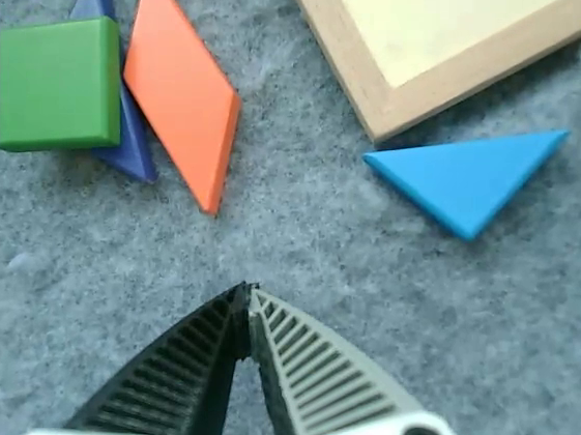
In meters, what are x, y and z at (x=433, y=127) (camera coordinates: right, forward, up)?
(0.037, 0.125, 0.023)

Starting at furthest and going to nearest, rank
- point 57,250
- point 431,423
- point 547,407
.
point 57,250 > point 547,407 > point 431,423

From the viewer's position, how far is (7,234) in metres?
0.143

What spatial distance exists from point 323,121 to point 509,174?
0.159 ft

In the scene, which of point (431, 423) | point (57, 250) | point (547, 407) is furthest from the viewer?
point (57, 250)

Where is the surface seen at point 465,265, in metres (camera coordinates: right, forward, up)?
(0.045, 0.121, -0.012)

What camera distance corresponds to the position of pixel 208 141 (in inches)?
4.99

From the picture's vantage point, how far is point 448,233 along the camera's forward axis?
122 millimetres

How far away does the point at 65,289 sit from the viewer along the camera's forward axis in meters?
0.139

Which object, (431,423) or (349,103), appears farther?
(349,103)

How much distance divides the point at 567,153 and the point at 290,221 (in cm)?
7.1

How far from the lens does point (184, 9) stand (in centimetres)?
13.9

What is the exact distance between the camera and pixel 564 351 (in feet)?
0.382

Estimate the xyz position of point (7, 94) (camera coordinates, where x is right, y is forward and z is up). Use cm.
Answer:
(-7.8, 12.9, 3.4)

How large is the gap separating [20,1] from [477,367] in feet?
0.568

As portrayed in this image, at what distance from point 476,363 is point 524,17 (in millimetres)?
88

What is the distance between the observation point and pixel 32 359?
139mm

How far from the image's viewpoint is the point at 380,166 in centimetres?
12.0

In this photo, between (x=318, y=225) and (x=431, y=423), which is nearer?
(x=431, y=423)

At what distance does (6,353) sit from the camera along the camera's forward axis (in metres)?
0.141

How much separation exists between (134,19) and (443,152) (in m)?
0.099

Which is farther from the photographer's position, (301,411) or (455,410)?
(455,410)

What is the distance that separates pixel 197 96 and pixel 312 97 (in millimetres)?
32
